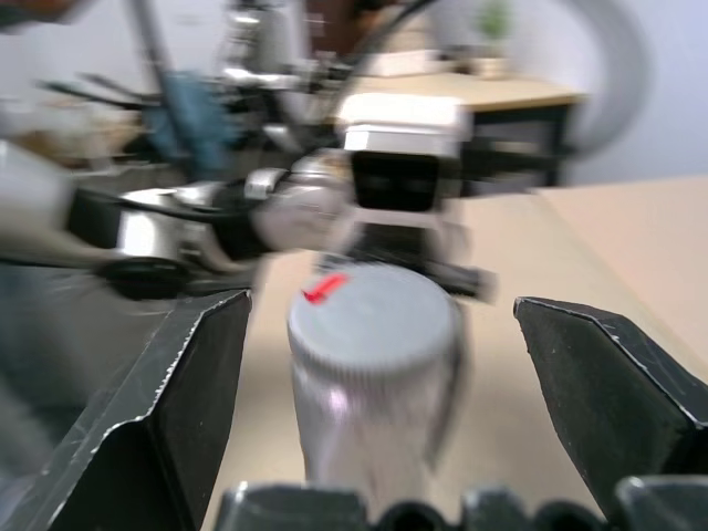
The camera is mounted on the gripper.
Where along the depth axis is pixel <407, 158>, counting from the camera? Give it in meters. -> 0.177 meters.
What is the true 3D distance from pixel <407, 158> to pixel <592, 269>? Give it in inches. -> 14.5 inches.
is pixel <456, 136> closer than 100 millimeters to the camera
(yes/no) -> No.
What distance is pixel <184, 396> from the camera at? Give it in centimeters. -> 6.5 centimeters.
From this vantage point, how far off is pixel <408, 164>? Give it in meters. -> 0.179 meters.
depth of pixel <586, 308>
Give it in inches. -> 3.2 inches.
